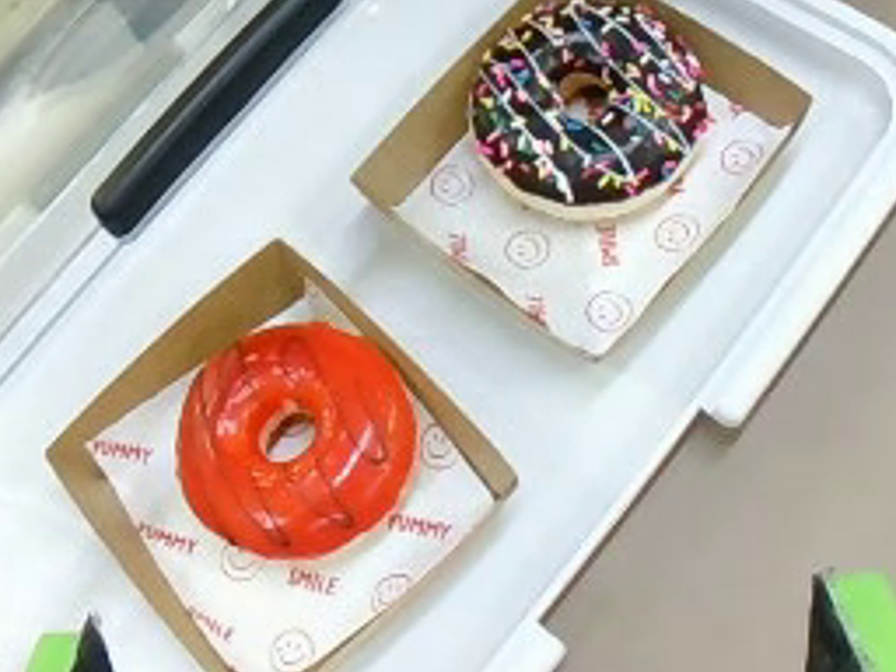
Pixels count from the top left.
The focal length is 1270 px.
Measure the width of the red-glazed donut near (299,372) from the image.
It measures about 8.9 centimetres.
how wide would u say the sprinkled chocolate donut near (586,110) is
9.2 centimetres, roughly.
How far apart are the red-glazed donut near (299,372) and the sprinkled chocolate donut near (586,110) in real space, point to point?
15.2 centimetres
